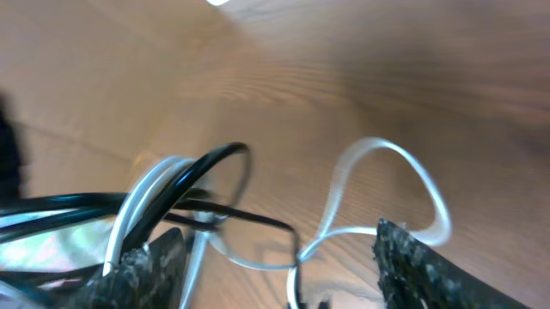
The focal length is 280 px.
- Would you say the point at [191, 94] is behind the point at [211, 281], depth-wise, from the camera's view?
A. No
B. Yes
- B
- Can you tell how far the point at [473, 20] is from the camera?
A. 27 cm
B. 58 cm
- A
- What's the depth of the point at [416, 280] in this frame?
A. 13 cm
B. 25 cm
C. 7 cm
- C
- Which is closest to the camera between the point at [258, 196] and the point at [186, 66]?
A. the point at [258, 196]
B. the point at [186, 66]
- A
- i need the depth for the point at [156, 255]
A. 8 cm
B. 4 cm
C. 14 cm
- A
- Judging from the image, how far is the point at [416, 280] from the point at [156, 255]?
A. 7 cm
B. 12 cm
- A
